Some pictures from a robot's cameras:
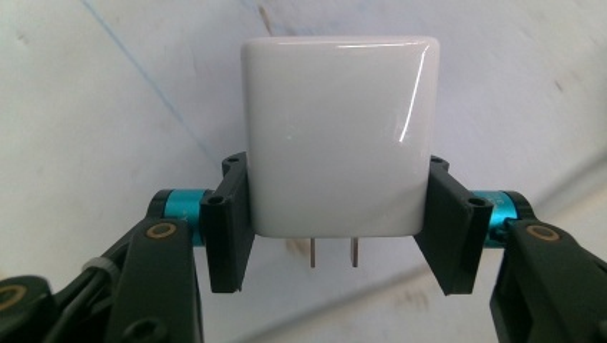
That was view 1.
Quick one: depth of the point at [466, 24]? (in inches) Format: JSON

{"answer_in": 5.2}

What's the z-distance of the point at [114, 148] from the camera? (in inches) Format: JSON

{"answer_in": 5.9}

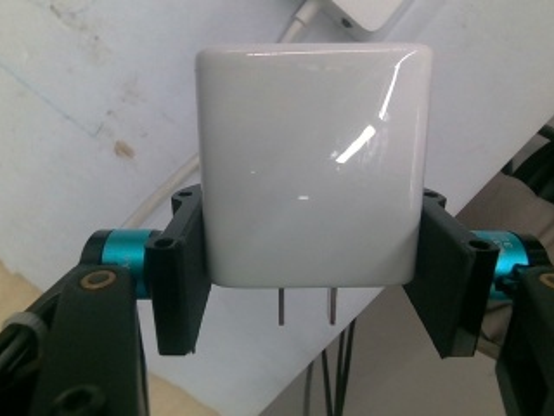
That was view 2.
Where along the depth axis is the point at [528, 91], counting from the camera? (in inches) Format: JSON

{"answer_in": 10.3}

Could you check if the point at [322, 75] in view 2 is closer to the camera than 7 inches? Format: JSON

{"answer": true}

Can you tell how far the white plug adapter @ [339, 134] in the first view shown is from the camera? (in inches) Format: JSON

{"answer_in": 3.3}

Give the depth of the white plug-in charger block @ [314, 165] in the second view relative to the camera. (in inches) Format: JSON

{"answer_in": 3.4}

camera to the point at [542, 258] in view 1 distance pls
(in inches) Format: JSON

{"answer_in": 2.5}

